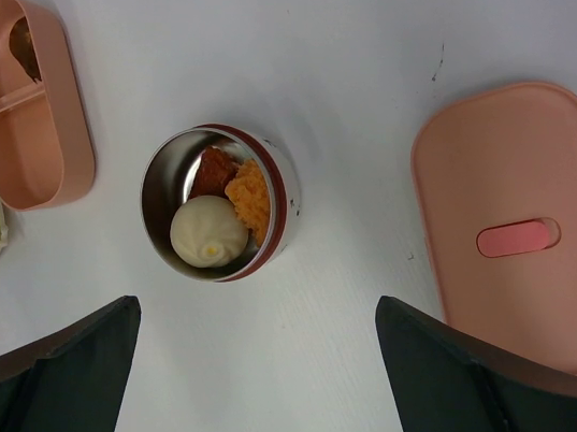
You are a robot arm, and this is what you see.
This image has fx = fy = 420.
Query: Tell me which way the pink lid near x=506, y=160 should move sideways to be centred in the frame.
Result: left
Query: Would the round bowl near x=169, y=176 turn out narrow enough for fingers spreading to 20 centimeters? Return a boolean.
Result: true
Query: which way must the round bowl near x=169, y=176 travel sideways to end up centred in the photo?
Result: right
